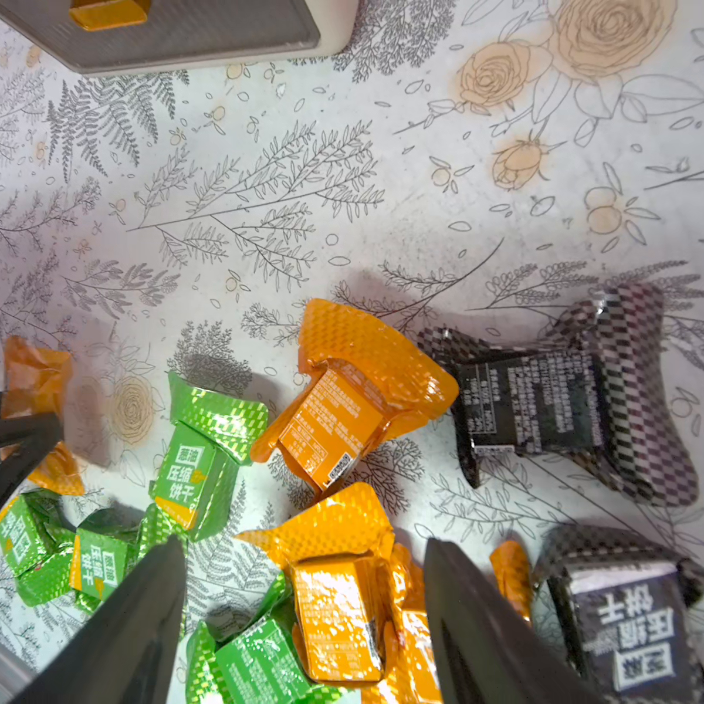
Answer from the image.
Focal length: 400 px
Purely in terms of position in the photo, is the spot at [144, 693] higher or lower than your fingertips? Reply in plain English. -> In the photo, the spot at [144, 693] appears lower than the fingertips.
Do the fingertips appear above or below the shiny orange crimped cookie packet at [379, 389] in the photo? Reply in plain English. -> The fingertips appear below the shiny orange crimped cookie packet at [379, 389] in the photo.
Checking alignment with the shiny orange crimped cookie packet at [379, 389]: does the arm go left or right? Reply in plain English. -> Right, I think.
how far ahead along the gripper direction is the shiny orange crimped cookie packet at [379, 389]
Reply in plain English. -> About 79mm, forward only.
